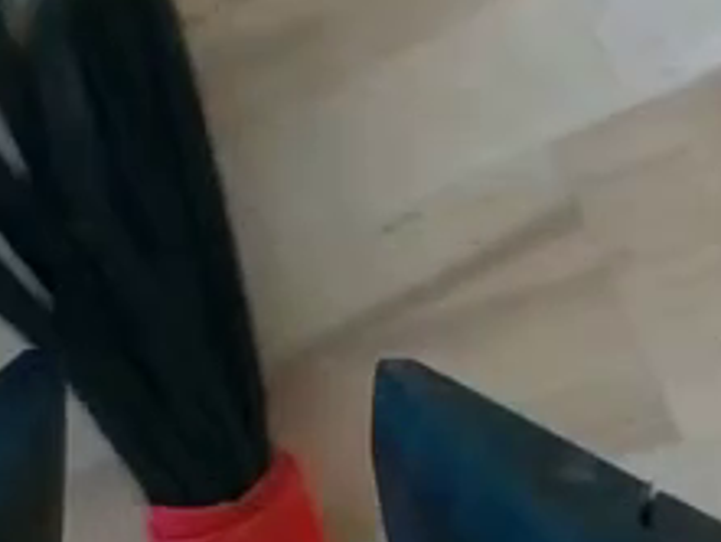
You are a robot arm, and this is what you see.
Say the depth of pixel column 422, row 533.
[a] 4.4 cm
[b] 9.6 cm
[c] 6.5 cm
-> [b] 9.6 cm
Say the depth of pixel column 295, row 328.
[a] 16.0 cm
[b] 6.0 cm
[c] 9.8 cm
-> [a] 16.0 cm
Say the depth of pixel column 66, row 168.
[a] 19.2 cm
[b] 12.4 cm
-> [b] 12.4 cm
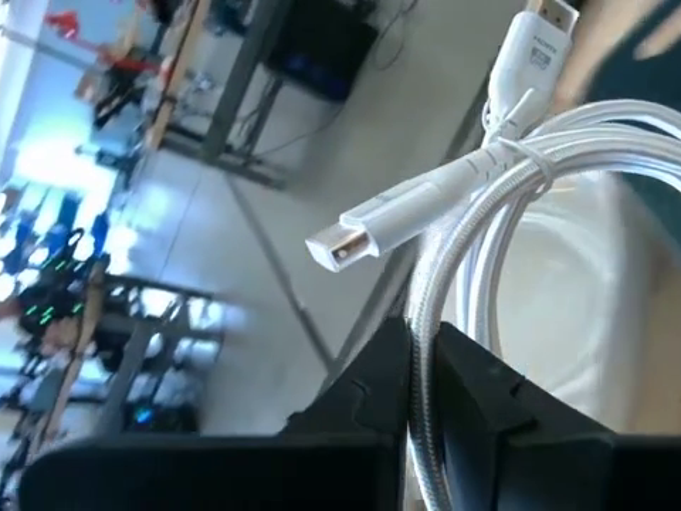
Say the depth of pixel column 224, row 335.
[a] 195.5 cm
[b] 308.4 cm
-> [b] 308.4 cm
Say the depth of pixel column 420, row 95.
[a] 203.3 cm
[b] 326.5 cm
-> [a] 203.3 cm
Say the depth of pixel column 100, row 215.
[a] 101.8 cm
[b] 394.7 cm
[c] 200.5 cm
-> [b] 394.7 cm
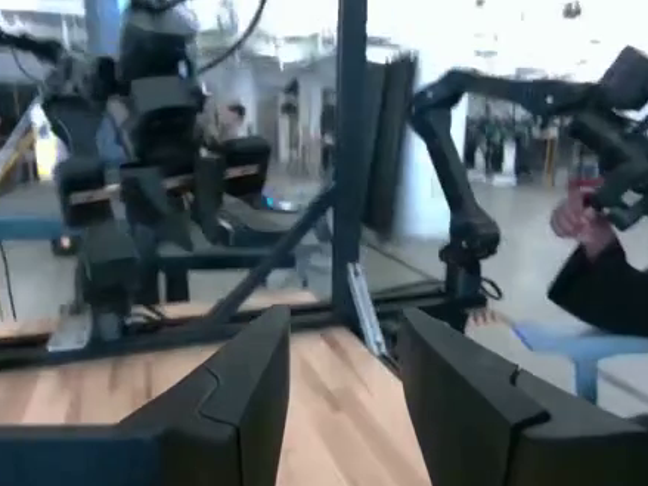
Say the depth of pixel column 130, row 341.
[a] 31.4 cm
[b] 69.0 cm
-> [b] 69.0 cm
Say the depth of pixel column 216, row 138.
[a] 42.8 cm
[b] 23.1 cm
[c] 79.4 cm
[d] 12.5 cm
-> [a] 42.8 cm
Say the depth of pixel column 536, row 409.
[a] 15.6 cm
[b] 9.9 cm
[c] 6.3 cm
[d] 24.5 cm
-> [c] 6.3 cm
